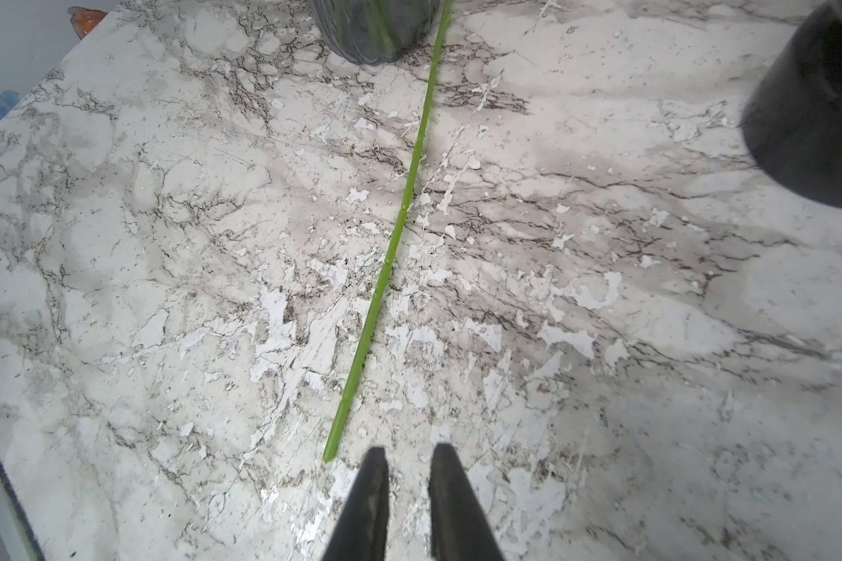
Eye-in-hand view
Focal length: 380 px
Which way in the onboard image, up or down, gets the tool pointing at the black vase at (840, 114)? Up.
What planar move lines the claw up with the loose stem at (405, 207), no forward motion? Right 0.00 m, up 0.01 m.
Should the end effector go left or right so it's aligned with the black vase at (840, 114)? Right.
How far in front of the end effector tip, along its axis, is the black vase at (840, 114)? 0.10 m.
